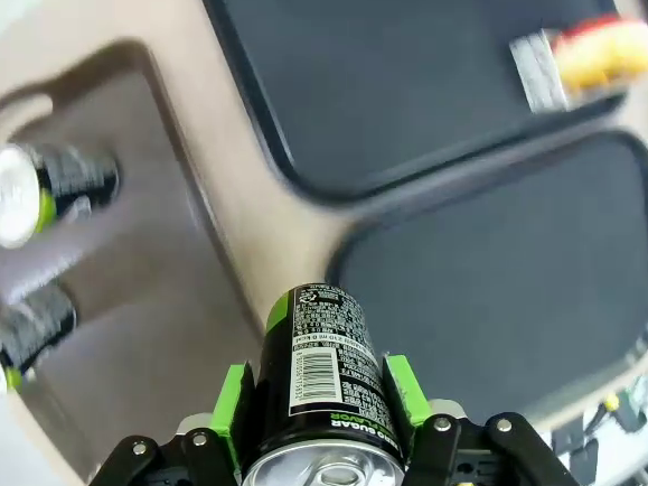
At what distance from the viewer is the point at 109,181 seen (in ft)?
0.865

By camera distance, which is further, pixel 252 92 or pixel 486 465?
pixel 252 92

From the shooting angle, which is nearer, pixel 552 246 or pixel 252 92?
pixel 252 92

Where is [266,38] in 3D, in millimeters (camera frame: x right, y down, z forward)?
(-41, -149, 268)

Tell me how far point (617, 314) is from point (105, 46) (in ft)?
1.719

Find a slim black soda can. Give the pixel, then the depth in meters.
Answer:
(322, 368), 0.117 meters

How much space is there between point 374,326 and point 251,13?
0.265 metres

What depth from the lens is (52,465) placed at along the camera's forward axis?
36.9 centimetres

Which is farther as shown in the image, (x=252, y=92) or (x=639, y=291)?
(x=639, y=291)

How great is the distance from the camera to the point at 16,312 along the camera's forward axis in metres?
0.239

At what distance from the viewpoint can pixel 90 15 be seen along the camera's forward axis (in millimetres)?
252

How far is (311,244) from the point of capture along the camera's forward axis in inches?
12.24

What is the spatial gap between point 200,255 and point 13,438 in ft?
1.243

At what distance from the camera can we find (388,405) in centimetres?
11.6

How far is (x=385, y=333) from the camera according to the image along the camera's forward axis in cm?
33.2

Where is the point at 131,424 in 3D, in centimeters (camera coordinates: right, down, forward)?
(-19.6, 18.2, 34.8)

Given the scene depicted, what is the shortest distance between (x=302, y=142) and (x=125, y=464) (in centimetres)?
24.7

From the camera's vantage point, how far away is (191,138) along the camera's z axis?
0.936 feet
